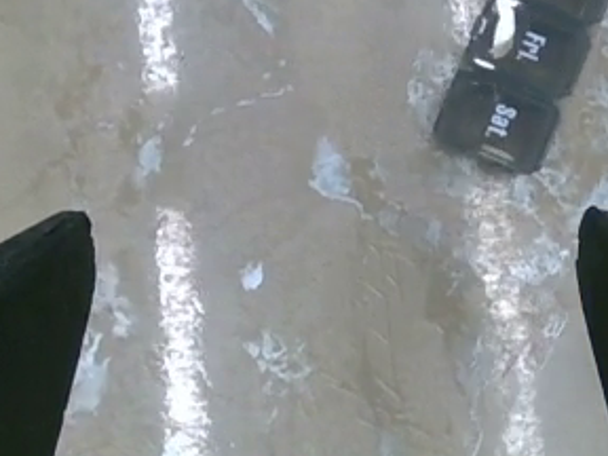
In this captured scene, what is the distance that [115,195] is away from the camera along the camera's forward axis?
0.317m

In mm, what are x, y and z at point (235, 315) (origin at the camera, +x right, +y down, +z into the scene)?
(-25, 31, 312)

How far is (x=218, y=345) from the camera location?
1.026 ft

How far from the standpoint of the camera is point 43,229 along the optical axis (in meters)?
0.132

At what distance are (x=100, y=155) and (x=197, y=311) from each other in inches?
2.74

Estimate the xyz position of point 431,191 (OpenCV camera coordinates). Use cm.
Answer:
(4.7, -1.4, 30.6)

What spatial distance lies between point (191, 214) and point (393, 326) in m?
0.085

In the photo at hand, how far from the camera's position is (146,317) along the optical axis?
31.5 cm

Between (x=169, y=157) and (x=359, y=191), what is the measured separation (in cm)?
7.3

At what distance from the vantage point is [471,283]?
11.97 inches

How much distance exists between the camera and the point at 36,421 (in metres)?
0.128

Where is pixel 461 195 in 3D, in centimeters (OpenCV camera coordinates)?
(5.8, -1.2, 30.5)

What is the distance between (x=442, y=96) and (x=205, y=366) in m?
0.132

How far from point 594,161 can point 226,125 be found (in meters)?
0.137

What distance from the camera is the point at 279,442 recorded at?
1.017ft

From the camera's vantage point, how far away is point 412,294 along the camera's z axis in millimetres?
306

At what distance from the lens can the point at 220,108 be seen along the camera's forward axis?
0.314m

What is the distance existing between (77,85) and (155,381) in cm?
11.5
